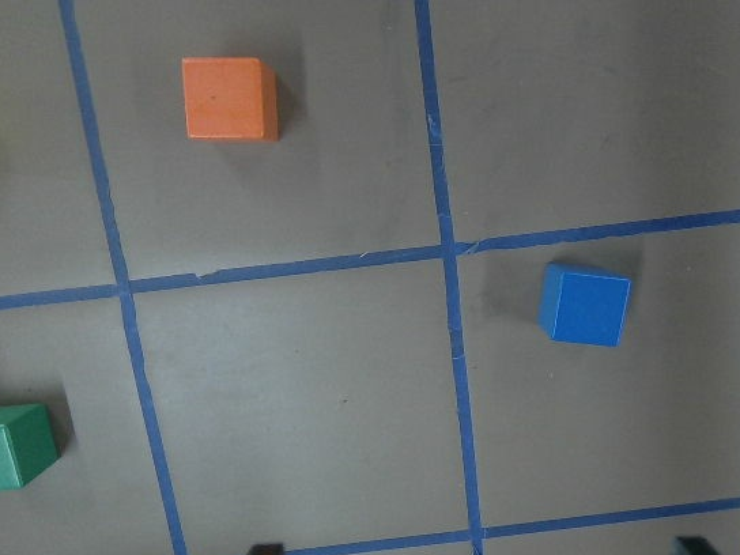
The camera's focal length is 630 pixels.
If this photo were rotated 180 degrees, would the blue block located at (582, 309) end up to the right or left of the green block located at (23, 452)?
Left.
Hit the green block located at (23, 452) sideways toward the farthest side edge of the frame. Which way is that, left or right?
Right.
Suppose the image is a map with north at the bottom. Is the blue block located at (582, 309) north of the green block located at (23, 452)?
No.
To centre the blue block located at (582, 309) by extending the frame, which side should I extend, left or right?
Right.
